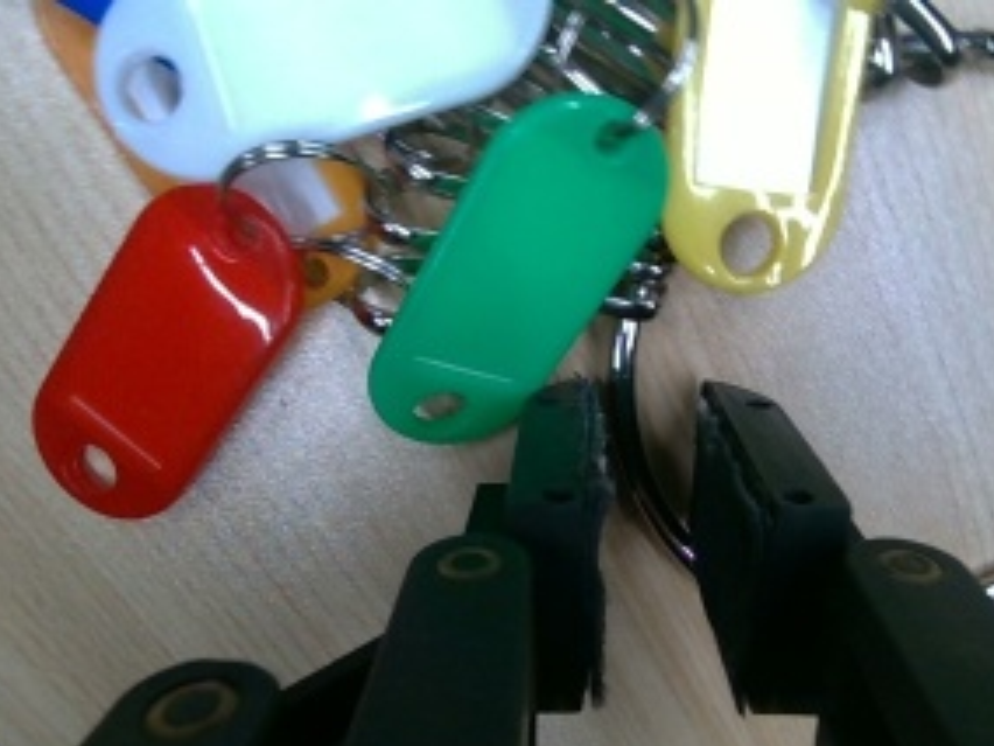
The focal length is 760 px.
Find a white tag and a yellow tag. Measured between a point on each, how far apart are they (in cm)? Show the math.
White tag: pixel (225, 75), depth ≈ 7.9 cm
Yellow tag: pixel (771, 92), depth ≈ 8.5 cm
Difference in the image plane ≈ 5.9 cm
Depth difference = 8.5 − 7.9 = 0.6 cm
Total distance = √(difference in the image plane² + depth difference²) = √(5.9² + 0.6²) = 5.9 cm
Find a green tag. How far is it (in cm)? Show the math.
Location: (554, 215)
Edges: (399, 432), (627, 105)
Size in pixels = √((627 − 399)² + (432 − 105)²) = 399 px
Real size ≈ 4.9 cm
Depth = focal length × real size / size in pixels = 760 × 4.9 / 399 = 9.3 cm
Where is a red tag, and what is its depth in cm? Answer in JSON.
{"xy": [190, 316], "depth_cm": 9.0}
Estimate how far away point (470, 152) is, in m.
0.087
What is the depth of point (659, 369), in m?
0.108
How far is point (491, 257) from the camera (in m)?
0.087
